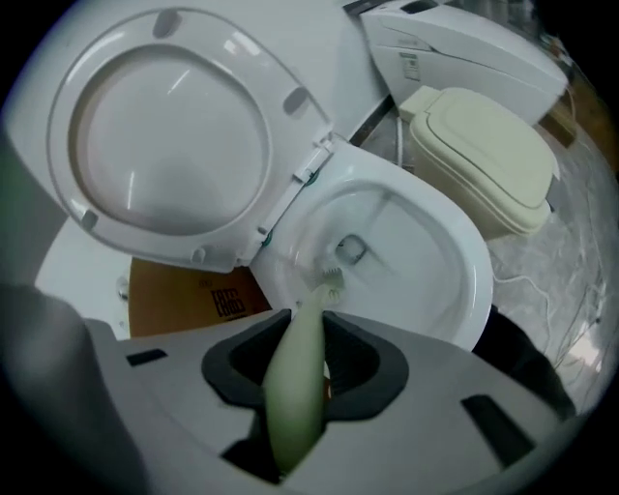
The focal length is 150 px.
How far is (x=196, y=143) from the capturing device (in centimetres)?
14.2

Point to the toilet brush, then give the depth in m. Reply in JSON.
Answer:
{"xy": [298, 378], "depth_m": 0.059}

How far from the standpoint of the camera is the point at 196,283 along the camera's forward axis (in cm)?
30.6

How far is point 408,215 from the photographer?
227mm

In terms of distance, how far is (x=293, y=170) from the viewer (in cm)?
24.6

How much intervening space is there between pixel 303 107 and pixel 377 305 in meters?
0.41

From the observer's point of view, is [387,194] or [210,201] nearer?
[210,201]

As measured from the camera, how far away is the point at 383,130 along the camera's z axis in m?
0.58

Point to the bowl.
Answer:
(455, 252)

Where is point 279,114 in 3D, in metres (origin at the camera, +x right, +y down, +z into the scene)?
(-0.041, -0.176, 0.162)

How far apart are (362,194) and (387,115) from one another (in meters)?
0.71

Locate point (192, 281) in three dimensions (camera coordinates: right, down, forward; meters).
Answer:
(-0.287, 0.098, 0.301)

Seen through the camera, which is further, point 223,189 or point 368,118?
point 368,118

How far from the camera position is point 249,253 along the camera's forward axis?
0.30m

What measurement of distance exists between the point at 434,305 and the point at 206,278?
510mm

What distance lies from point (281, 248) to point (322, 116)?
0.26 metres

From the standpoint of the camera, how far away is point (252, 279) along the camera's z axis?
44.3 cm

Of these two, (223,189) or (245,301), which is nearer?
(223,189)

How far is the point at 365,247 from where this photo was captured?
1.362 ft
